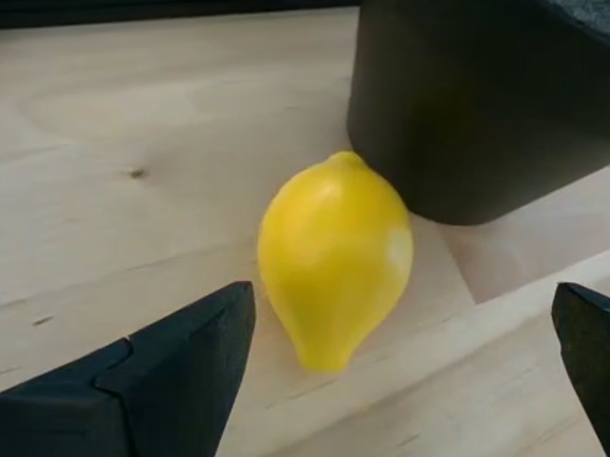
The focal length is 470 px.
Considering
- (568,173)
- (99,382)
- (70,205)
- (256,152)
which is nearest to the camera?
(99,382)

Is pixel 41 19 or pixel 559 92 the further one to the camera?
pixel 41 19

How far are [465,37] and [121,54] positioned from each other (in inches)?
5.59

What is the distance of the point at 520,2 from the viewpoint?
3.32 inches

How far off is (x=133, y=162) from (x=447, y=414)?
0.135 meters

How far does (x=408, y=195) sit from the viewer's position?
0.564 feet

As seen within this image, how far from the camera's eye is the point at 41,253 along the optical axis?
0.150m

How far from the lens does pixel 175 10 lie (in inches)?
7.95

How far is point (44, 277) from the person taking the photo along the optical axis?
0.484 feet

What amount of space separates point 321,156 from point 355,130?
0.017 metres

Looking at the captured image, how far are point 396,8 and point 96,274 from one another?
0.115 metres

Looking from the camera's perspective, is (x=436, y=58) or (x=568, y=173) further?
(x=568, y=173)

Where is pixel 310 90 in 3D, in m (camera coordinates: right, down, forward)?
(0.003, -0.058, 0.199)

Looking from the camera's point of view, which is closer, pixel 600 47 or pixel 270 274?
pixel 600 47

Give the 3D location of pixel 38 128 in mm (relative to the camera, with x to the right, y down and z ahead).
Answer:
(-89, -34, 170)

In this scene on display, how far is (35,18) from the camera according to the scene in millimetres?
186

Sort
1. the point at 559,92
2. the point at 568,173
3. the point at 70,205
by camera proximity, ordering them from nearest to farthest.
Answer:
1. the point at 559,92
2. the point at 568,173
3. the point at 70,205

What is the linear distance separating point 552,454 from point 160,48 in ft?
0.680

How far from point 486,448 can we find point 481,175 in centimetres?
8.7

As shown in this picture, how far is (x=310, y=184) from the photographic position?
137mm

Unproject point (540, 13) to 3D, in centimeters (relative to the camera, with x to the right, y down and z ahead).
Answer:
(4.4, -4.1, 8.3)

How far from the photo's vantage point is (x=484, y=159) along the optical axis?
0.132m

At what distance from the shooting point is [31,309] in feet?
0.469
